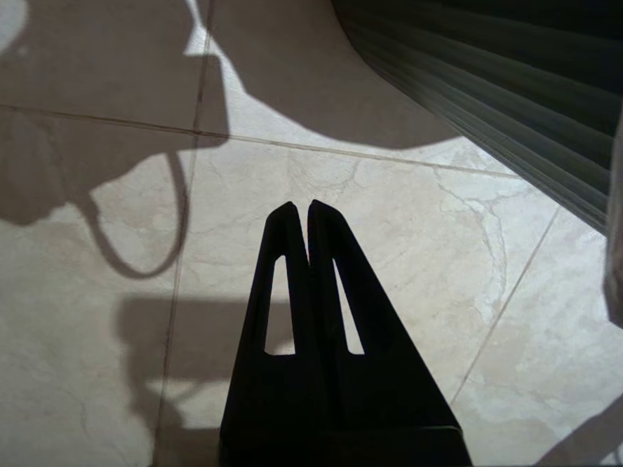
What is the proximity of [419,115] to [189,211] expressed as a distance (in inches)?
6.94

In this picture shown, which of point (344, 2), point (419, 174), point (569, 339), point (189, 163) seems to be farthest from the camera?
point (569, 339)

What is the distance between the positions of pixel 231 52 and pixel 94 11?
0.080 meters

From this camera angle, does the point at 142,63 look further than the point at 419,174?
No

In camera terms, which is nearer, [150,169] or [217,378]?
[150,169]

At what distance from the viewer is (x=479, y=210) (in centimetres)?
38.6

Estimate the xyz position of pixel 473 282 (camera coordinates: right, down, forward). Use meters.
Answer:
(0.143, 0.045, 0.426)

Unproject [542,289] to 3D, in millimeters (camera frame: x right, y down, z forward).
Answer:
(217, 53, 455)

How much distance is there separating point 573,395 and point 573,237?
23.8 cm

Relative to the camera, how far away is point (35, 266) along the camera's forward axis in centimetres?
30.4

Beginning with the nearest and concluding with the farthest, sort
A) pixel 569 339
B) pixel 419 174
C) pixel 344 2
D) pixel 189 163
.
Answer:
pixel 344 2 → pixel 189 163 → pixel 419 174 → pixel 569 339

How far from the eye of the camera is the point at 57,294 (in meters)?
0.319

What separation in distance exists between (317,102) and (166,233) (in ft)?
0.459

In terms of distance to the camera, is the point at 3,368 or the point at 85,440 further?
the point at 85,440

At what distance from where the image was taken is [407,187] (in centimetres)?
35.6

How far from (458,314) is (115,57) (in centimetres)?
36.0

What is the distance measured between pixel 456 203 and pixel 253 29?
208mm

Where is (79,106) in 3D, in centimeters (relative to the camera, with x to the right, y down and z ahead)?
(-14.2, -7.8, 26.3)

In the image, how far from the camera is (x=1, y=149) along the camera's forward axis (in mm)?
261

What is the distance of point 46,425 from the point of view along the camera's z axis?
37.6 cm

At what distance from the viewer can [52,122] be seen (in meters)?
0.262

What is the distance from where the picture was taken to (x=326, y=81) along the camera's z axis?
29.9 cm

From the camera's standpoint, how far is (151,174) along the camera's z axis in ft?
0.970
